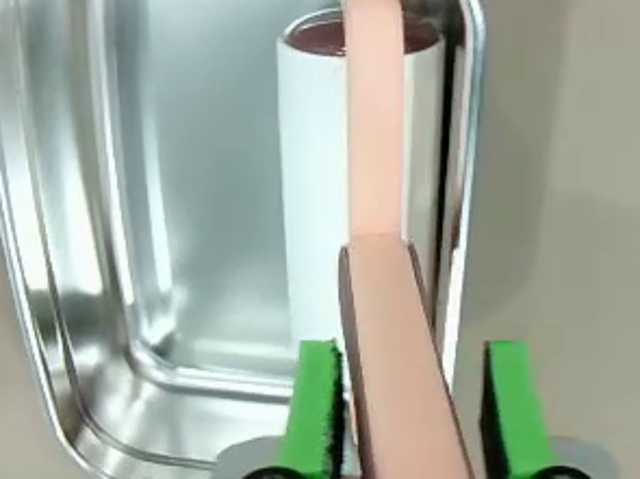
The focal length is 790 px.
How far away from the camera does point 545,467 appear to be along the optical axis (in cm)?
11.1

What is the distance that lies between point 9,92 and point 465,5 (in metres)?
0.12

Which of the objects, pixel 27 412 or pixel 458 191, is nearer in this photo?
pixel 458 191

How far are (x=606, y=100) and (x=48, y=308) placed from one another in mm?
181

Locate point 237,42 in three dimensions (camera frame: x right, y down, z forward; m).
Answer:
(-0.026, -0.059, 0.233)

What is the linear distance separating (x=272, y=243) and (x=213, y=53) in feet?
0.22

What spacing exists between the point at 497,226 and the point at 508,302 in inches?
1.16

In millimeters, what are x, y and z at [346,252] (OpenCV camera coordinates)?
(6, 3, 170)

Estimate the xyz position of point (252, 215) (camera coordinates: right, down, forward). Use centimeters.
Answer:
(-2.2, -0.8, 26.0)

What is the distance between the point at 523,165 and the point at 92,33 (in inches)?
5.54

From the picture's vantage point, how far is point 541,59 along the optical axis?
0.726ft

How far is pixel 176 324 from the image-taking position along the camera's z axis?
0.937ft

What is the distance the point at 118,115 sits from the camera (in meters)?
0.25

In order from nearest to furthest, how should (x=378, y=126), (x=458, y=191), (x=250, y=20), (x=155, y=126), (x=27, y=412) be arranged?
(x=378, y=126) < (x=458, y=191) < (x=250, y=20) < (x=155, y=126) < (x=27, y=412)

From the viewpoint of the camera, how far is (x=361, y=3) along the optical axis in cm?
16.7

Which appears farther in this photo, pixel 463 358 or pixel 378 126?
pixel 463 358

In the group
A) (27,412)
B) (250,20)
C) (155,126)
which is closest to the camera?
(250,20)

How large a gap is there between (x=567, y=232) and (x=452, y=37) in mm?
85

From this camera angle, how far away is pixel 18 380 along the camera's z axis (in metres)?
0.32

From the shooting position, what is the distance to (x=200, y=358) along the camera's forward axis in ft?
0.95

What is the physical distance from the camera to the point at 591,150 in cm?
23.2

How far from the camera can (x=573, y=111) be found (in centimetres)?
22.7

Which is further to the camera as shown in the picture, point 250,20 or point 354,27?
point 250,20
